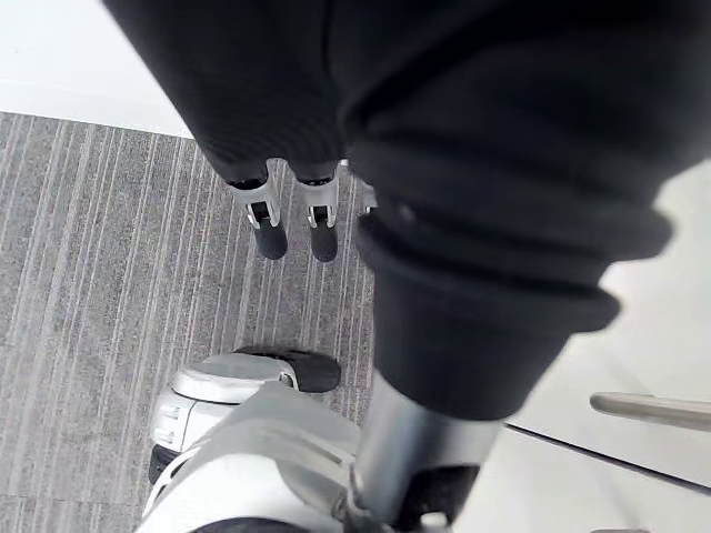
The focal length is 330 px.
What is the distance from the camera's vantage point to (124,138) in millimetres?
559

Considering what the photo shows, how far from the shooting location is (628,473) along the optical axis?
0.171 meters

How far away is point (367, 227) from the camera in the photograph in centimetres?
6.6

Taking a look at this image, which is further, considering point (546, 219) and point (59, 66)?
point (59, 66)

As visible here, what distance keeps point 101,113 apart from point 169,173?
5.49 inches

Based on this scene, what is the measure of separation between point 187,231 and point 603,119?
60.1 cm

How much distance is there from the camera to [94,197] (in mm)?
538

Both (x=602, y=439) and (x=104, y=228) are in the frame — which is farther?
(x=104, y=228)

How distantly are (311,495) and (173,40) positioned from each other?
11.6 cm

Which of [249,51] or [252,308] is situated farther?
[252,308]

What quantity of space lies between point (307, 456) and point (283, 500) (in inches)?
0.62

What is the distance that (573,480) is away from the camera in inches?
7.90

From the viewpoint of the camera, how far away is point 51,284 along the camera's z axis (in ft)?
1.680

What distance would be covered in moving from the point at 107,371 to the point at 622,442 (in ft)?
2.047

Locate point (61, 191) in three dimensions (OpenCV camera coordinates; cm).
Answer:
(-48.4, -13.3, 53.2)

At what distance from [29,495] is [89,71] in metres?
0.621

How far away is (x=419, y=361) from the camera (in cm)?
6.4

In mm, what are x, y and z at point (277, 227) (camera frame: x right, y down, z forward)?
(-48, -26, 179)

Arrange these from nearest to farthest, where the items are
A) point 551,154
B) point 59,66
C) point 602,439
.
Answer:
point 551,154 → point 602,439 → point 59,66

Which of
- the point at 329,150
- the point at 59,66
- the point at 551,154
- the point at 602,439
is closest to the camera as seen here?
the point at 551,154

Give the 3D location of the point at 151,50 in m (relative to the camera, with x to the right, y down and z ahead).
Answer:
(-0.041, -0.042, 0.064)

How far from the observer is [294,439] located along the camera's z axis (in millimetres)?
123

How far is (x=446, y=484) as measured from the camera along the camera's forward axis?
69 mm
